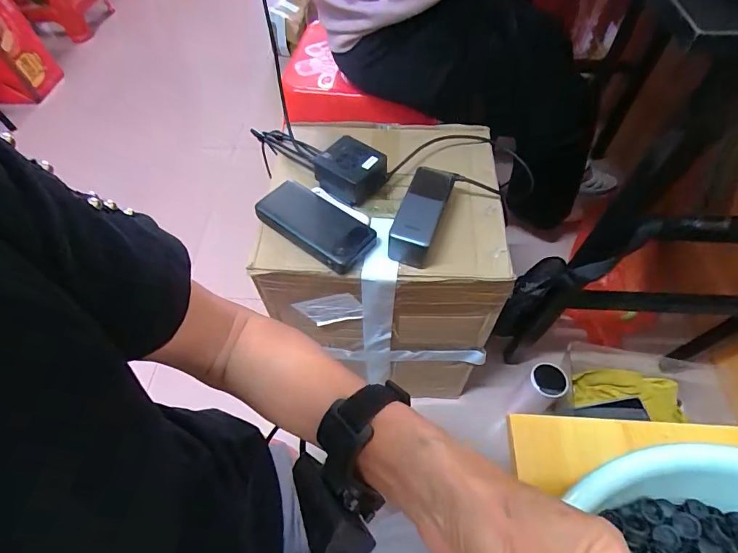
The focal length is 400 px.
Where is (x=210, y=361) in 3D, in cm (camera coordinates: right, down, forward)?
(-11.6, 6.2, 29.5)

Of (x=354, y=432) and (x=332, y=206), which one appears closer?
(x=354, y=432)

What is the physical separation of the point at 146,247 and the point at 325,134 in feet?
1.564

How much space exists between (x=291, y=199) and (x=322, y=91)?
34.0cm

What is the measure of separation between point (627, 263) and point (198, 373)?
2.951ft

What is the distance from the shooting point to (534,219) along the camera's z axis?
1.130 m

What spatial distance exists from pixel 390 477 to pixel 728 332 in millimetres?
840

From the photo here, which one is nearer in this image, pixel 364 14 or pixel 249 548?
pixel 249 548

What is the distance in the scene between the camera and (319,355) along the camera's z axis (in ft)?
0.945

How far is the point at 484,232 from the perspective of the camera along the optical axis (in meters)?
0.552

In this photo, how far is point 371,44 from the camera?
0.657 m

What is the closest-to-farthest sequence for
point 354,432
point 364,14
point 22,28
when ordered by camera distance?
point 354,432
point 364,14
point 22,28

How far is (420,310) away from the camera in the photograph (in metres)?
0.581

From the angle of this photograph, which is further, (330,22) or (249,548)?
(330,22)

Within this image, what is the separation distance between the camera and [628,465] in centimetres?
27.4

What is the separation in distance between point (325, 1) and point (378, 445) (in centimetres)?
69.4

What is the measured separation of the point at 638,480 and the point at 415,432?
0.182m

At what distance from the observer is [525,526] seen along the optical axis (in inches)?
6.84

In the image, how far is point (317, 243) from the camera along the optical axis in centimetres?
50.2

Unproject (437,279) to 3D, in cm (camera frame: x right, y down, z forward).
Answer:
(8.6, 0.4, 50.7)

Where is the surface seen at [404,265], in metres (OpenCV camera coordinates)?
(0.046, -0.013, 0.518)

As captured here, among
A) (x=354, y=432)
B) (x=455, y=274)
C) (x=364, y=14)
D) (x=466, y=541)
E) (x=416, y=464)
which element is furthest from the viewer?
(x=364, y=14)

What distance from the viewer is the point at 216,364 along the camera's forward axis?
0.301m
